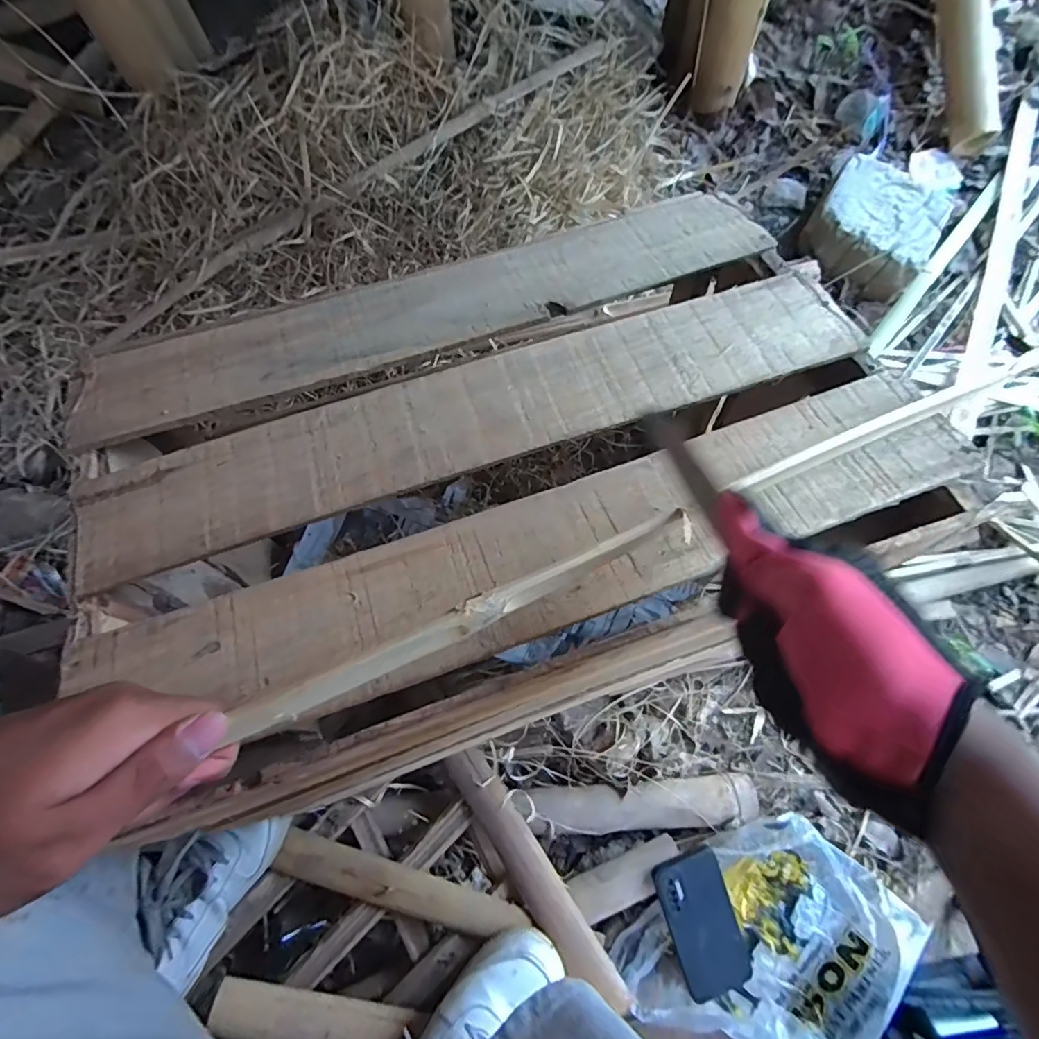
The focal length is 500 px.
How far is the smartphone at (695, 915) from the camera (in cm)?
57.4
